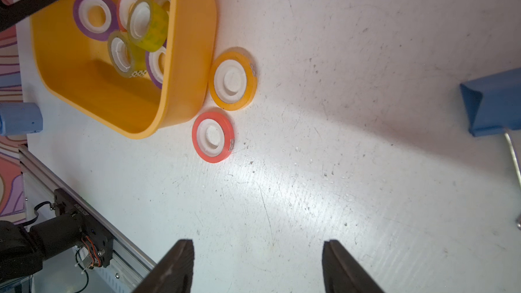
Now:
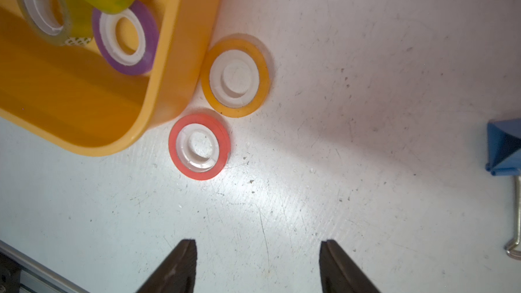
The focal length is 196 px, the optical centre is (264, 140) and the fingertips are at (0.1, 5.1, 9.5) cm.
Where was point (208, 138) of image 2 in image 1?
[218, 130]
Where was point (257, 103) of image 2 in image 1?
[249, 97]
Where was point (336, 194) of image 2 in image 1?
[320, 169]
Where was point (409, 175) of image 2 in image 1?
[386, 146]
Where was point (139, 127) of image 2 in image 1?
[160, 116]
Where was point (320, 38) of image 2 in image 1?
[290, 38]
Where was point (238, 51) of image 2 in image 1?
[230, 60]
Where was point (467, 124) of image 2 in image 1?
[437, 88]
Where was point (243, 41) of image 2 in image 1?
[234, 52]
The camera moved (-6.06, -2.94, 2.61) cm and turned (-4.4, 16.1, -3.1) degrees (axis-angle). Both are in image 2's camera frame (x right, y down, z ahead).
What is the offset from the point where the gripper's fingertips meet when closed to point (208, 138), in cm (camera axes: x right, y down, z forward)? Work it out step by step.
Match in image 1: (218, 130)
Lens distortion: small
Without the rotation = (218, 130) rotated by (4.4, -16.1, 3.1) degrees = (154, 108)
Parallax in x = 154 - 208 = -54 px
Pixels from centre = 154 - 264 = -110 px
Depth = (focal length * move right - pixels from centre * move ahead) / parallax = (196 * (-6.06) - (-110) * 2.61) / (-54) = (-1187.76 - (-287.1)) / (-54) = -900.66 / (-54) = 16.7 cm
Right of the camera = (x - centre x) * depth / focal length = (208 - 264) * 16.7 / 196 = -4.8 cm
Down from the camera = (y - centre y) * depth / focal length = (138 - 140) * 16.7 / 196 = -0.2 cm
Offset = (right, down, depth) - fingertips = (-4.8, -0.2, 16.7) - (0.1, 5.1, 9.5) = (-4.9, -5.3, 7.2) cm
Is that point where the fingertips would close? no
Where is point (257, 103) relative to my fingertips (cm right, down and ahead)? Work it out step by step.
Match in image 1: (249, 97)
Lens distortion: small
Without the rotation = (249, 97) rotated by (4.4, -16.1, 3.1) degrees = (193, 75)
Parallax in x = 193 - 257 = -64 px
Pixels from centre = 193 - 264 = -71 px
Depth = (focal length * move right - pixels from centre * move ahead) / parallax = (196 * (-6.06) - (-71) * 2.61) / (-64) = (-1187.76 - (-185.31)) / (-64) = -1002.45 / (-64) = 15.7 cm
Right of the camera: about -0.6 cm
Down from the camera: about -2.7 cm
Offset = (right, down, depth) - fingertips = (-0.6, -2.7, 15.7) - (0.1, 5.1, 9.5) = (-0.7, -7.8, 6.2) cm
Is that point where the fingertips would close? no
